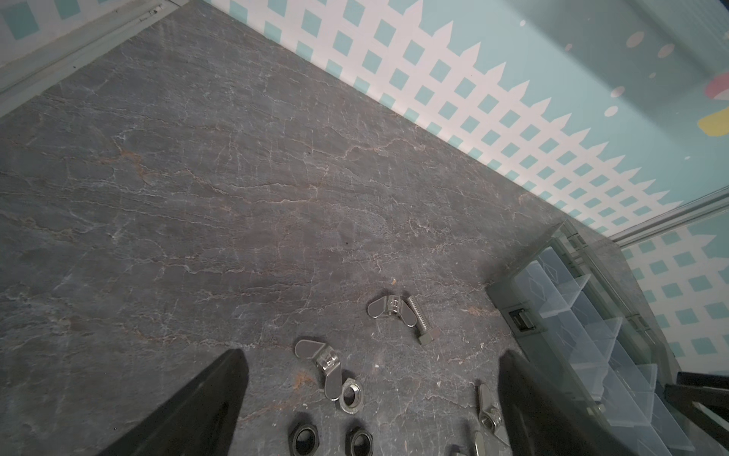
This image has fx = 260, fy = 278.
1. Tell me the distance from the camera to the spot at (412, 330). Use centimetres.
29.6 cm
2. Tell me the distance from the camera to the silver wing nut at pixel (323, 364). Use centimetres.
22.2 cm
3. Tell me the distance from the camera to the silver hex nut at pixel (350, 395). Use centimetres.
23.3 cm
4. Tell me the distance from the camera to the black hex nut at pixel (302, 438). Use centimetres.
19.9 cm
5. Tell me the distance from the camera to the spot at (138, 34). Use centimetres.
31.9 cm
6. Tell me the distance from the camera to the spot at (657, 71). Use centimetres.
44.4 cm
